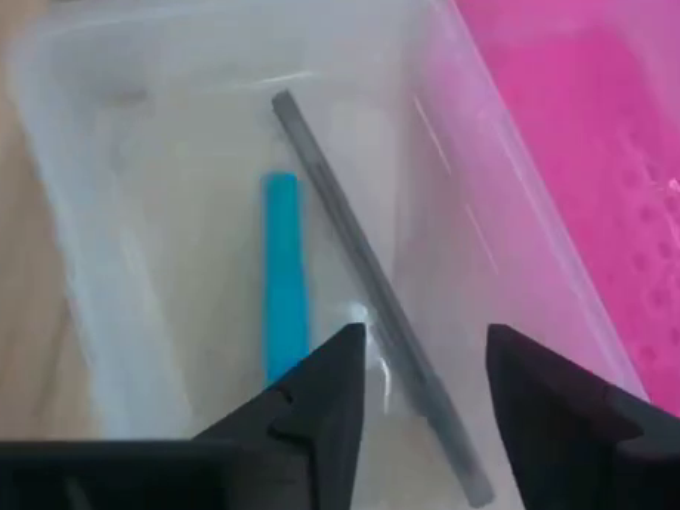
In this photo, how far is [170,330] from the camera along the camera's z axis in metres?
0.152

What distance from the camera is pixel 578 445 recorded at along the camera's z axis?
0.063 metres

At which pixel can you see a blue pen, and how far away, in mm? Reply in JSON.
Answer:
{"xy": [289, 272], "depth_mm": 150}

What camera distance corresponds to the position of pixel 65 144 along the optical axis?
0.164 meters

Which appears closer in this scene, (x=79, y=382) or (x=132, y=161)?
(x=79, y=382)

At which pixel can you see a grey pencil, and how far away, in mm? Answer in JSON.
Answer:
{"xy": [373, 293], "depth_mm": 166}

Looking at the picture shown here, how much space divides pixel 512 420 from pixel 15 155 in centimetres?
16.4

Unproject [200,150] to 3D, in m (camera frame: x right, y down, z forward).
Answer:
(-0.047, -0.036, 0.169)

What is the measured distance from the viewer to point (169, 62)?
0.156 metres

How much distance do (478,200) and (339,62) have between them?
0.072 meters

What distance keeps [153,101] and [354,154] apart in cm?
7.2

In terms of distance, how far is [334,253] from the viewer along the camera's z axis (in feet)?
0.551

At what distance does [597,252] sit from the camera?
19.3cm

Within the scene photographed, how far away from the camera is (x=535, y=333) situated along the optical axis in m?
0.165

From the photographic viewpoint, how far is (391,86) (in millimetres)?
188

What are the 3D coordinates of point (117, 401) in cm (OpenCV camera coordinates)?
(-6.4, 4.3, 14.5)

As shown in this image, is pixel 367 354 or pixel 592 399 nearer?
pixel 592 399

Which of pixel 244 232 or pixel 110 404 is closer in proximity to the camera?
pixel 110 404

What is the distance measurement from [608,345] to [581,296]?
17mm
